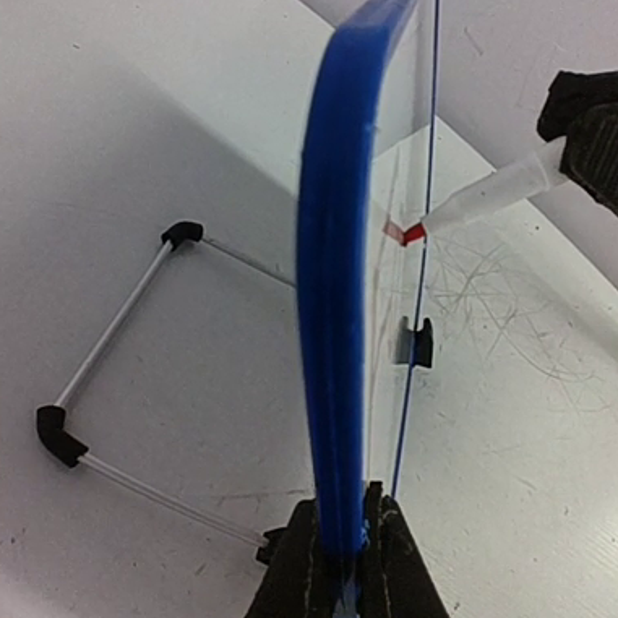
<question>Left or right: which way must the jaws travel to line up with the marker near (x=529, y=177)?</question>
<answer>Right.</answer>
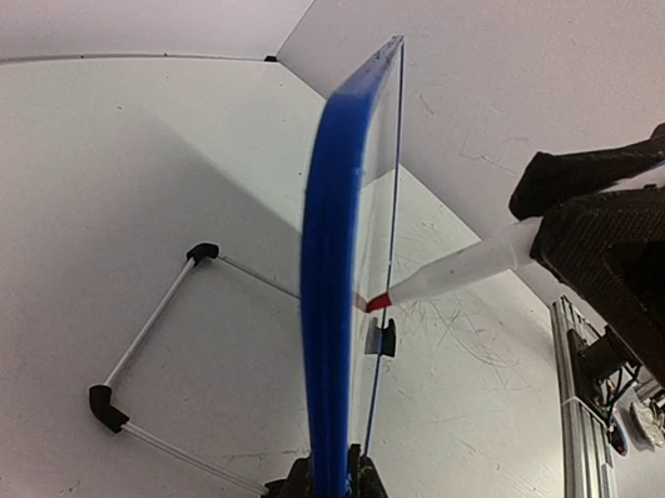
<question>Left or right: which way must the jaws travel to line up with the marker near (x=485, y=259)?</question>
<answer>Right.</answer>
